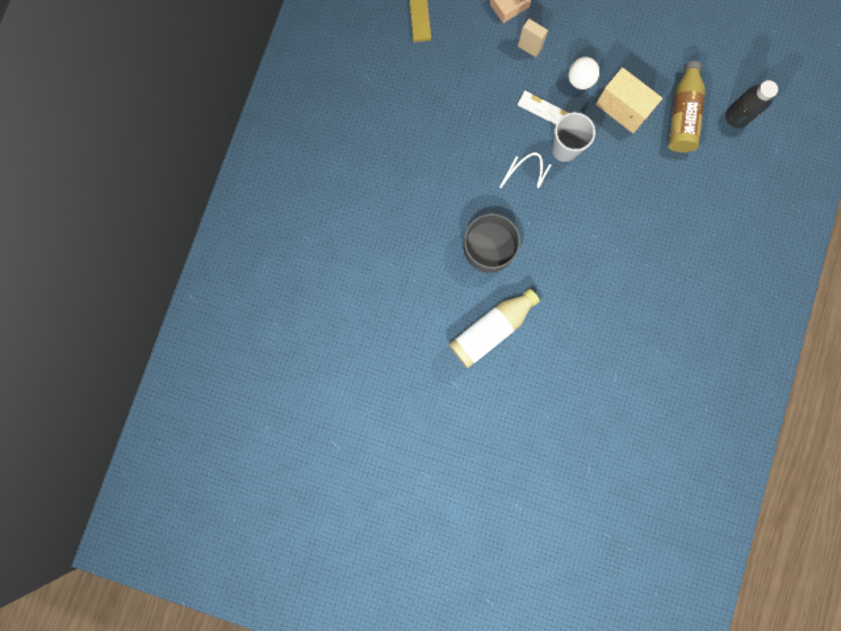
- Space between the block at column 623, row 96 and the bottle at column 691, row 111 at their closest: 3.6 centimetres
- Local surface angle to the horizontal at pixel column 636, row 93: 0 degrees
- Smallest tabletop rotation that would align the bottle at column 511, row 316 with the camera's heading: 55 degrees
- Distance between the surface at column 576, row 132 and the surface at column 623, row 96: 10.1 centimetres
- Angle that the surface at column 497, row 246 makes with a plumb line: 90 degrees
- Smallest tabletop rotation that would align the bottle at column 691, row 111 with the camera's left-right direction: 81 degrees
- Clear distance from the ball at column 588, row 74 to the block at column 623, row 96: 2.4 centimetres
